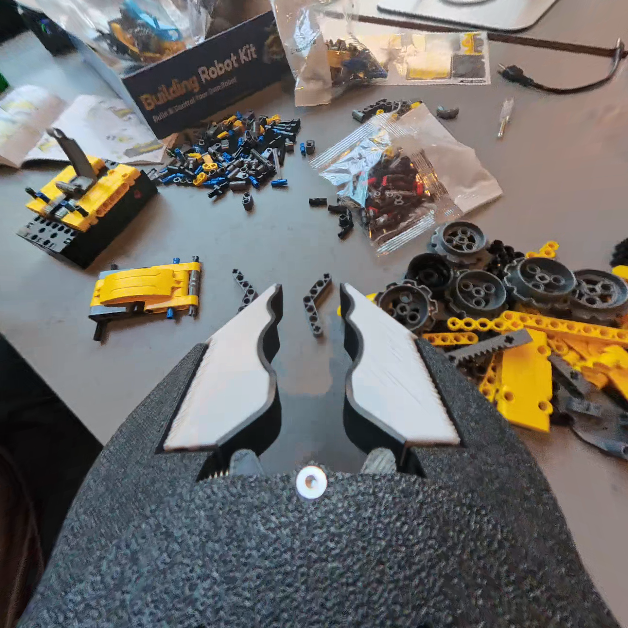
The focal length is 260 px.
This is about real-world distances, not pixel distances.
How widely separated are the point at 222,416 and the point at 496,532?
61 millimetres

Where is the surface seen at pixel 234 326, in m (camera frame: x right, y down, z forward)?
(-0.031, 0.005, 0.102)

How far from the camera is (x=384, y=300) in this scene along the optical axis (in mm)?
171

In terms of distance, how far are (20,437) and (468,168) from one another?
1.657ft

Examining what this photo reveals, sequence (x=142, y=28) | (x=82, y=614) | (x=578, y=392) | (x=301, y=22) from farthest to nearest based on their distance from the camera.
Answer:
1. (x=142, y=28)
2. (x=301, y=22)
3. (x=578, y=392)
4. (x=82, y=614)

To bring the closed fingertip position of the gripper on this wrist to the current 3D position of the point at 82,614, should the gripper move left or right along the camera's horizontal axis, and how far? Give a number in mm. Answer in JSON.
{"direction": "left", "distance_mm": 32}

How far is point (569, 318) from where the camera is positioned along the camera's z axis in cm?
16.5

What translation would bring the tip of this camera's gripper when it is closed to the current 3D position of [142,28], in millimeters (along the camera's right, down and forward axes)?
(-208, -333, 167)

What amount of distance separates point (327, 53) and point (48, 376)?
15.56 inches

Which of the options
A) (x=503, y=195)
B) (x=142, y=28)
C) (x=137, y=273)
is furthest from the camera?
(x=142, y=28)

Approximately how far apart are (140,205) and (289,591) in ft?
1.023

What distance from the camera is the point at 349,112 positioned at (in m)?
0.297

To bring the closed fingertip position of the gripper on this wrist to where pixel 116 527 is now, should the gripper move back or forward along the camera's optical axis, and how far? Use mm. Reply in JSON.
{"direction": "back", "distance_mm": 104}

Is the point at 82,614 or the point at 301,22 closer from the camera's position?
the point at 82,614

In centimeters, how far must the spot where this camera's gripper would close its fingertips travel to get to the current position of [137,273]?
14.5

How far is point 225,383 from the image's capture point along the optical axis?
0.078 metres

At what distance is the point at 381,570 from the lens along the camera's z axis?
1.62 inches

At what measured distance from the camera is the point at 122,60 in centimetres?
35.1

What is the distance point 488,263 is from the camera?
0.191 meters

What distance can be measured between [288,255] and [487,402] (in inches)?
6.99

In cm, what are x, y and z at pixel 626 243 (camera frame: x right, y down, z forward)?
(21.8, -4.9, 18.4)

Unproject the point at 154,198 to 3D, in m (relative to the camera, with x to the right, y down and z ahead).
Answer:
(-0.161, -0.118, 0.267)

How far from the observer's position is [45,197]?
8.86 inches

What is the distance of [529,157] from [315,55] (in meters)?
0.236

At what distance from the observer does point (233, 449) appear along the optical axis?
0.208 feet

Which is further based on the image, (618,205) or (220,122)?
(220,122)

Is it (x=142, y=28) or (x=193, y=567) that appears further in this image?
(x=142, y=28)
